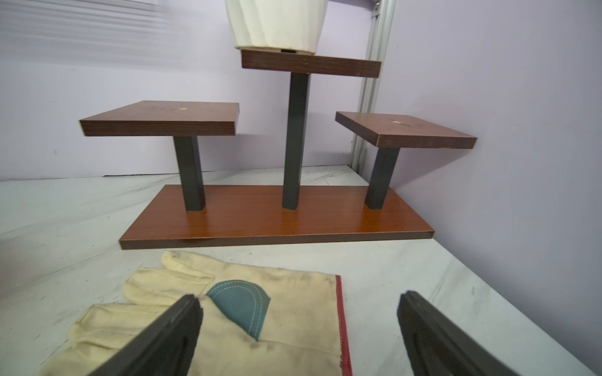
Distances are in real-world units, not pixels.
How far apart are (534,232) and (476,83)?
0.621 feet

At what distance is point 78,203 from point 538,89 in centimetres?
66.8

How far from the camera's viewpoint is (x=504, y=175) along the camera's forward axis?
266mm

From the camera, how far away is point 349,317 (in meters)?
0.225

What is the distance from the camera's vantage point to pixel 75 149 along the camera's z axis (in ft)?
1.367

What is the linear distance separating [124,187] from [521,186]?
2.077ft

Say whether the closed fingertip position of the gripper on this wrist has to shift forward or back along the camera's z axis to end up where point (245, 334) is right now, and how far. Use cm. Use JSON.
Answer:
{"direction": "forward", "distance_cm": 9.0}

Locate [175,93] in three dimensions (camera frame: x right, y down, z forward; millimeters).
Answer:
(-243, -169, 419)

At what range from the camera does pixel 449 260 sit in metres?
0.312

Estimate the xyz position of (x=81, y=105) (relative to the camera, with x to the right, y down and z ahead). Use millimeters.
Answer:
(-400, -136, 390)

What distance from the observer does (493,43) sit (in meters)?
0.269

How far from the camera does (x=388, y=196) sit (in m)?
0.430

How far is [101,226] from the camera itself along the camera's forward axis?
0.320 metres

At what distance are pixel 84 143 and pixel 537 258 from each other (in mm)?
737

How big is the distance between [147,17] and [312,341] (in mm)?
512

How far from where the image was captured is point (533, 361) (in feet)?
0.661

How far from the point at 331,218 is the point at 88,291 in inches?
12.40

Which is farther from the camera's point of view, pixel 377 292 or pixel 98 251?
pixel 98 251

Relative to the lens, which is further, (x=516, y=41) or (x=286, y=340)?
(x=516, y=41)

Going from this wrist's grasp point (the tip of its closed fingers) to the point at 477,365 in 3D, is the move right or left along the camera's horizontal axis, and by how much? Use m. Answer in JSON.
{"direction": "right", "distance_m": 0.049}

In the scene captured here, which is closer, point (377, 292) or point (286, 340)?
point (286, 340)

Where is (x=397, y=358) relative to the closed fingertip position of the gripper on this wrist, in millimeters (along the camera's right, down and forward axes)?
(92, 100, 100)

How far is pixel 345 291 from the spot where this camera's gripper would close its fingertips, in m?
0.181

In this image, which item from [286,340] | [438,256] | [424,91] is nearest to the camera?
[286,340]

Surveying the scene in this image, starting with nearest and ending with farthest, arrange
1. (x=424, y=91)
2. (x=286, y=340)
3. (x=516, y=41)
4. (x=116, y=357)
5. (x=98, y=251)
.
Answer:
(x=116, y=357) → (x=286, y=340) → (x=516, y=41) → (x=98, y=251) → (x=424, y=91)

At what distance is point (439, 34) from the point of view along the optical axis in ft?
1.109

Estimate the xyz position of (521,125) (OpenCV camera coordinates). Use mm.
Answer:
(263, -65, 247)
